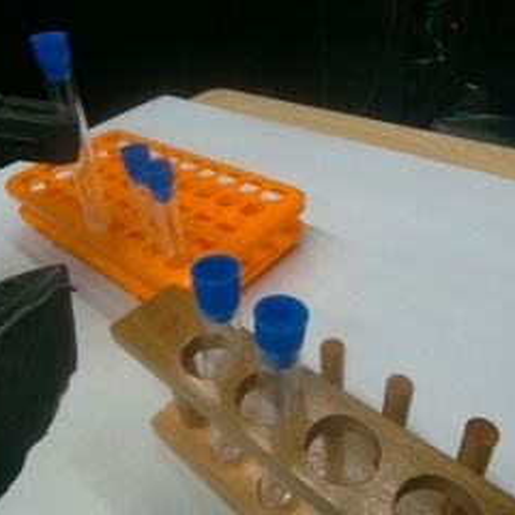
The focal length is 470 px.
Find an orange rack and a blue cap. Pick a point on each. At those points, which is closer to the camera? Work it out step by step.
Orange rack: at (241, 209), depth ≈ 32.5 cm
Blue cap: at (217, 269), depth ≈ 15.5 cm
Compare the depths: 15.5 < 32.5
Answer: blue cap
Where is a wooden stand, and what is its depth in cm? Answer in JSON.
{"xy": [352, 462], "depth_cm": 14.8}
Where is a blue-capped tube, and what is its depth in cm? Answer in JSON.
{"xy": [157, 168], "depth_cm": 24.3}
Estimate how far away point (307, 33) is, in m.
1.559
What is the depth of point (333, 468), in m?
0.147
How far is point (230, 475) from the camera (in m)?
0.210
